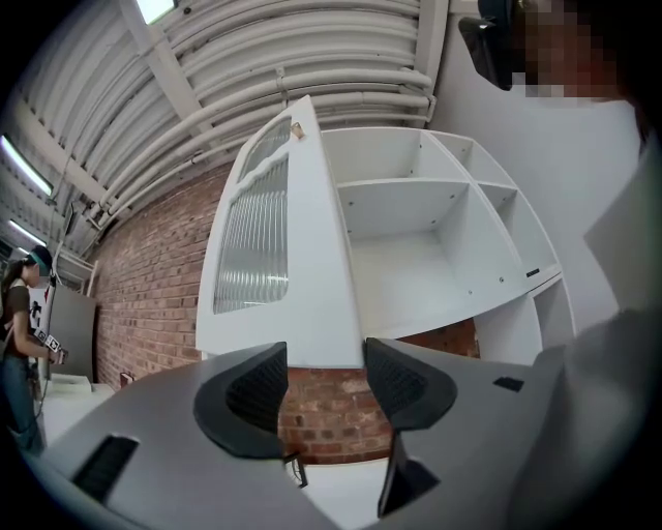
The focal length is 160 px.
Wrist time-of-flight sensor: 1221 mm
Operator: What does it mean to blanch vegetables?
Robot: Boil briefly, then cool in ice water.
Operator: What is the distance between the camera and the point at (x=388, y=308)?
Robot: about 457 mm
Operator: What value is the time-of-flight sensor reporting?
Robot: 1221 mm
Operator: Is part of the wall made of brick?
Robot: Yes, part of the wall is brick.
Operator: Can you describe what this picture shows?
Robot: A gripper with two dark fingers points toward a white cabinet with an open glass-paneled door, in a room with brick walls and a white ribbed ceiling, with people at the left and right edges.
